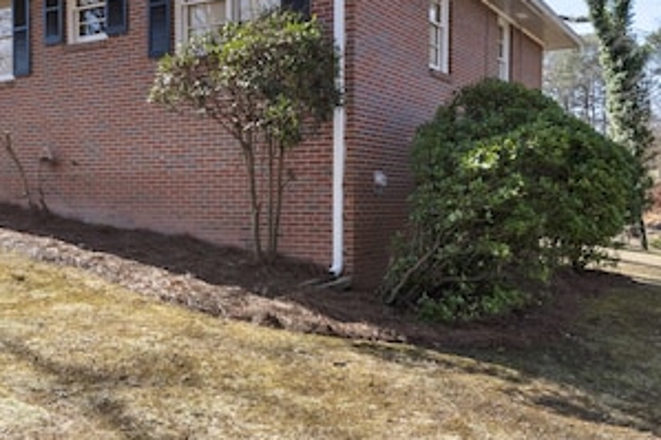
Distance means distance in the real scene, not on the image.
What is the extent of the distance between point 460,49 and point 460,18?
438mm

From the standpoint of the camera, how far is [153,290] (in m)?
6.26

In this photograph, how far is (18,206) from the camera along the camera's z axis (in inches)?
385

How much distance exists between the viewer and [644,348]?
258 inches

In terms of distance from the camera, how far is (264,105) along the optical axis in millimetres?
6570

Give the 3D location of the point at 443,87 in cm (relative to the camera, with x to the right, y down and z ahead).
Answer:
(148, -176, 949)

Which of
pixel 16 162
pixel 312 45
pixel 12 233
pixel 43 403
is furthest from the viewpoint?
pixel 16 162

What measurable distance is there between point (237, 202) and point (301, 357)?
3148 millimetres

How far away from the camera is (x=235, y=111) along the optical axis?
6726 millimetres

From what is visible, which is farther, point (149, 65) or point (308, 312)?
point (149, 65)

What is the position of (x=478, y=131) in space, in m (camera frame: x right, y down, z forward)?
(1.37, -0.83, 6.68)

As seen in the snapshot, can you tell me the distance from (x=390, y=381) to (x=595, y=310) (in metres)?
3.98

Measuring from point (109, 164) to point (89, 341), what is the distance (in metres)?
4.46

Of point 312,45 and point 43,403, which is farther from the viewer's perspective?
point 312,45

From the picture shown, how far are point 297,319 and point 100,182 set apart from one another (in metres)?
4.21

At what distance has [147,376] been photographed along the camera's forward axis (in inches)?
171

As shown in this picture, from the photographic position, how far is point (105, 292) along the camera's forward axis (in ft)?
19.8

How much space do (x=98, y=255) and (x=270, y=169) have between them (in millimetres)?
1989

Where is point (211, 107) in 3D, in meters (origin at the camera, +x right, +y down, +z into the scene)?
(-1.17, -1.09, 6.86)

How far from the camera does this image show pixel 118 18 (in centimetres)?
867

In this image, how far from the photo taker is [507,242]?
237 inches

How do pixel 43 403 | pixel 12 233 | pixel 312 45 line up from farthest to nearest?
pixel 12 233 → pixel 312 45 → pixel 43 403

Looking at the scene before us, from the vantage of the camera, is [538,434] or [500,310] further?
[500,310]
